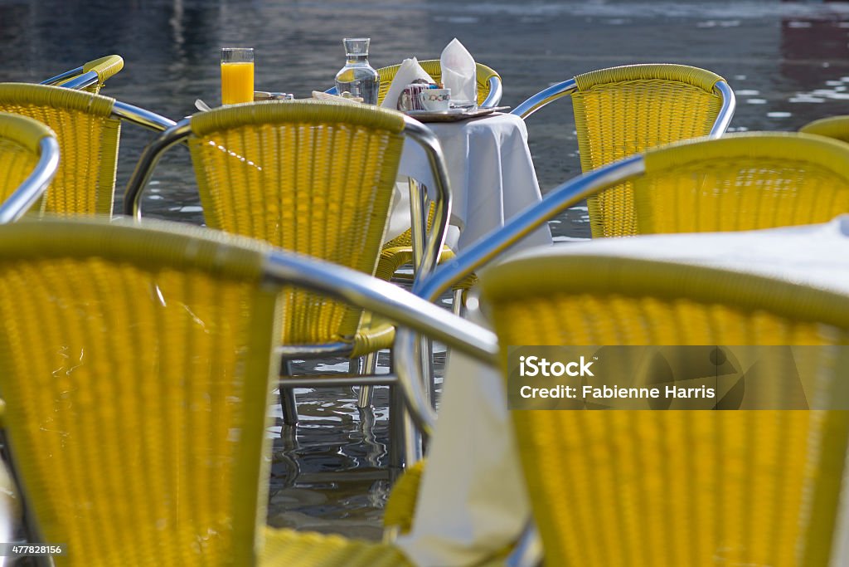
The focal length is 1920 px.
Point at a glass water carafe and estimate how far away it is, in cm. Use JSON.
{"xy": [358, 71], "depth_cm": 425.7}
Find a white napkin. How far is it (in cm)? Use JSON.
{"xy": [459, 74], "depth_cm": 431.6}
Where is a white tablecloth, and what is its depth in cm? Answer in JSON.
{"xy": [477, 176], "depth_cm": 405.4}
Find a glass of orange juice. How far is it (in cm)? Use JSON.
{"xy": [237, 75], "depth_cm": 405.2}
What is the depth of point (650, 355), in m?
2.365
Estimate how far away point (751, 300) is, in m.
2.282
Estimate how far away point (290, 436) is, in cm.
414.0
